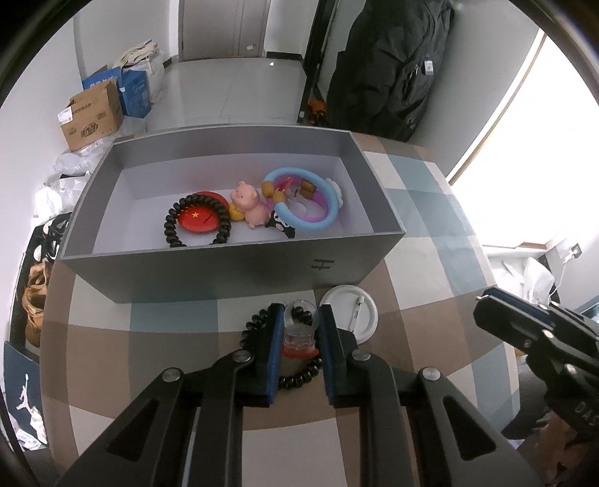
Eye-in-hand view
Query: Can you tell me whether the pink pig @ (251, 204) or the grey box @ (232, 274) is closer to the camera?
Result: The grey box.
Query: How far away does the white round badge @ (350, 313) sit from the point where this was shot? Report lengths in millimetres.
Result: 149 millimetres.
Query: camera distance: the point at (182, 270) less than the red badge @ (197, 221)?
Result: Yep.
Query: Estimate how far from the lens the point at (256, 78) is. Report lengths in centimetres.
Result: Approximately 129.1 centimetres.
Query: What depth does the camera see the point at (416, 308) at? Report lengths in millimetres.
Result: That's 161 millimetres.
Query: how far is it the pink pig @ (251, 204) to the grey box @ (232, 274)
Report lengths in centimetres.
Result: It's about 6.6 centimetres.
